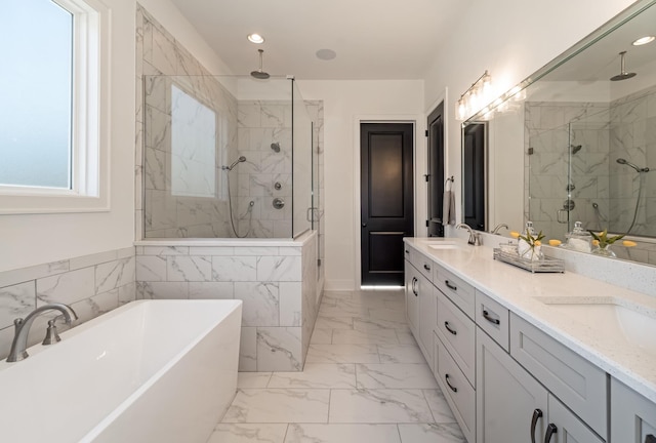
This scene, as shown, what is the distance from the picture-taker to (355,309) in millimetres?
3248

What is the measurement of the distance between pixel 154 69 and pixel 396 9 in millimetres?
2021

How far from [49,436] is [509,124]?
2780mm

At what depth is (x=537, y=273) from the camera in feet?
4.49

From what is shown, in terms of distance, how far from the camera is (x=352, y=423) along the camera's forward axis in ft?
5.08

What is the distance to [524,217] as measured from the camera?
5.77ft

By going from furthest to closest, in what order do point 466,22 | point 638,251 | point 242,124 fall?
point 242,124 > point 466,22 > point 638,251

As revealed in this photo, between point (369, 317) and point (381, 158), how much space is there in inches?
82.2

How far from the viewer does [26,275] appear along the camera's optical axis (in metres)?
1.29

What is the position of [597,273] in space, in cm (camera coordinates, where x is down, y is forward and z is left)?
(22, 125, -116)

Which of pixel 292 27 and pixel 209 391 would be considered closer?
pixel 209 391

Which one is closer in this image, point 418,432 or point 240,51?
point 418,432

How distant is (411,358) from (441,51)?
121 inches

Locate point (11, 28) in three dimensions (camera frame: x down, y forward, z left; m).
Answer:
(-0.87, 1.30, 1.42)

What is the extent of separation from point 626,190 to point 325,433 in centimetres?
170

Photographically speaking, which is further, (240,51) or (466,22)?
(240,51)

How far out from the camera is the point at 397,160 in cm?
392

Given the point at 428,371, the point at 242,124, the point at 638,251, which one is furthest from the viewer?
the point at 242,124

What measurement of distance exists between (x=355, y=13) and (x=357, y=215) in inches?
86.6

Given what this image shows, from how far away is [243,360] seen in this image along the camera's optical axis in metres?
2.03

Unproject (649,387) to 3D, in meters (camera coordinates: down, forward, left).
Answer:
(0.29, 0.51, -0.56)

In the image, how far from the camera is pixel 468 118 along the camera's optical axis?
243 cm

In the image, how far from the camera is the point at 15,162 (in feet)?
4.29
